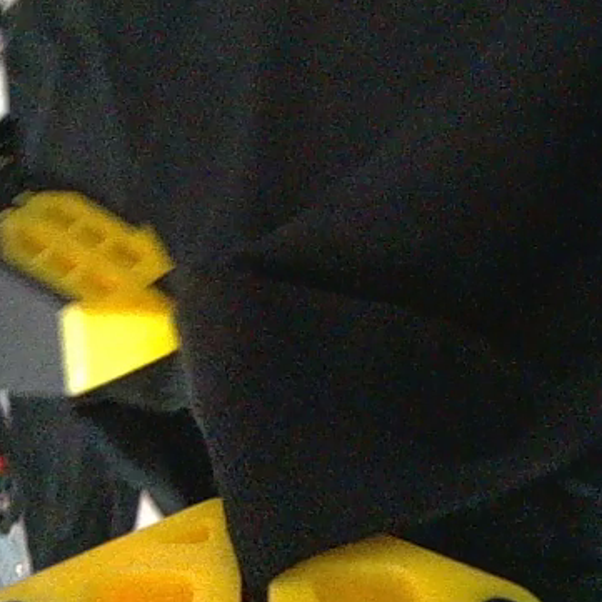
- How much should the hand move in the plane perpendicular to the gripper's axis to point right at the black cloth at (444, 137)?
- Move the gripper 5.5 cm to the right and 2.8 cm up.
- How far forward is the black cloth at (444, 137), measured from the fingertips along where the gripper points?
- 11.7 cm.
